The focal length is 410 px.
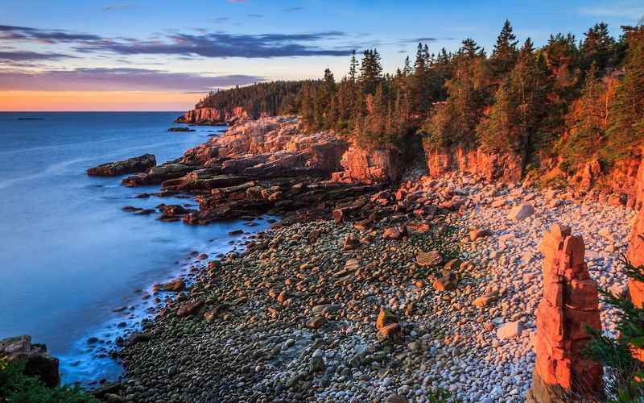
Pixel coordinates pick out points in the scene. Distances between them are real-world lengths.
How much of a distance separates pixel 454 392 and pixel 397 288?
22.2 feet

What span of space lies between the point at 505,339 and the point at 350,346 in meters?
5.35

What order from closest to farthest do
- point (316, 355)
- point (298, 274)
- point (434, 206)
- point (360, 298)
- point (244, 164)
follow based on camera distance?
point (316, 355) < point (360, 298) < point (298, 274) < point (434, 206) < point (244, 164)

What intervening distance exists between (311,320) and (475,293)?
6.98 metres

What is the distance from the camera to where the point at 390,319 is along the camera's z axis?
52.3 feet

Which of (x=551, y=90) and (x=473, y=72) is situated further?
(x=473, y=72)

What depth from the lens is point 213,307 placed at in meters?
19.7

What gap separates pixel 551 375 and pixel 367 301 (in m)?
9.06

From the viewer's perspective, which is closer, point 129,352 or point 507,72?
point 129,352

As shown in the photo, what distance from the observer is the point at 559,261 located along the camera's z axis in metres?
9.52

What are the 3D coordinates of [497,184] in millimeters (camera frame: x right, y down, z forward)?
(13517, -1274, 31641)

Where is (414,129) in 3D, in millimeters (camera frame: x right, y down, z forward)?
(10437, -8158, 46406)

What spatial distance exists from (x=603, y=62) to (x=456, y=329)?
111 feet

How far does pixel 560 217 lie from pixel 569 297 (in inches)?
638

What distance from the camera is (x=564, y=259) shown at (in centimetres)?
945

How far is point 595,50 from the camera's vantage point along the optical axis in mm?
37281

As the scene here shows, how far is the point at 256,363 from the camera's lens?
15039 millimetres

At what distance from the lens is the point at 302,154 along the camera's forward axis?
50.1 meters

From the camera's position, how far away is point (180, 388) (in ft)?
47.4

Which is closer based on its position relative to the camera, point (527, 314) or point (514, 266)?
point (527, 314)

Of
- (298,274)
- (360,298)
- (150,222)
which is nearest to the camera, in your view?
(360,298)

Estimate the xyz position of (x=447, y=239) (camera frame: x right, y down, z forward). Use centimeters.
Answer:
(730, 223, 2389)

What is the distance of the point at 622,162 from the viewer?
24766 mm
